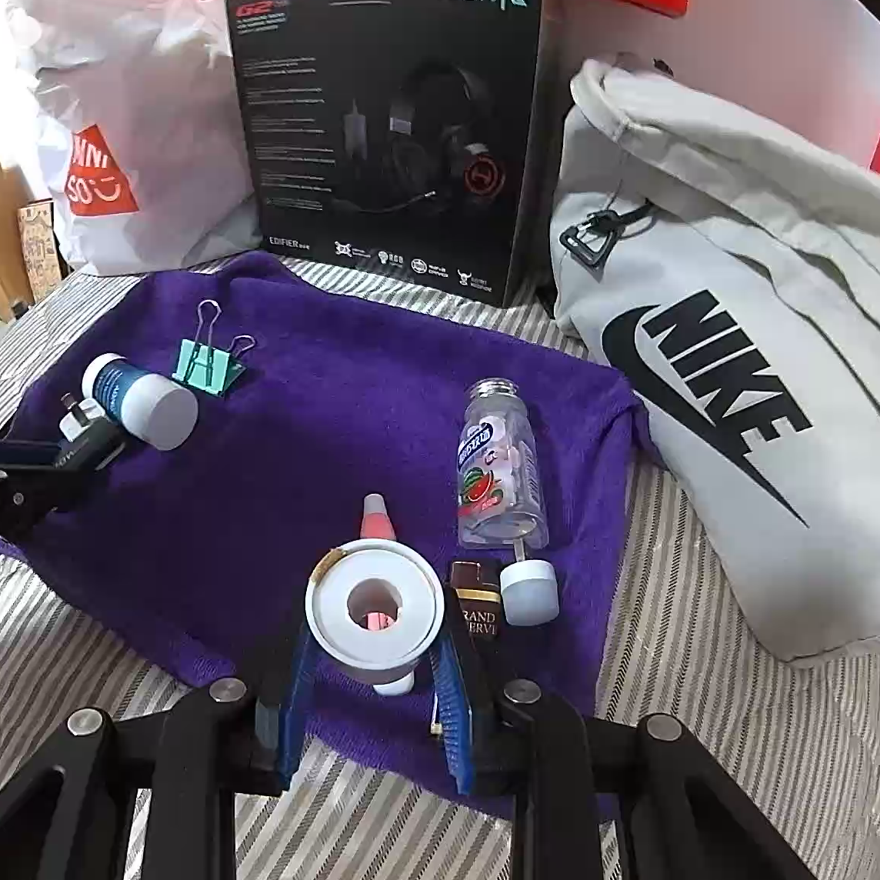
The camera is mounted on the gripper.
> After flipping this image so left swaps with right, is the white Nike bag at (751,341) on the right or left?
Left
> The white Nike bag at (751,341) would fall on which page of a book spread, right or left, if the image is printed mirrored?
Left
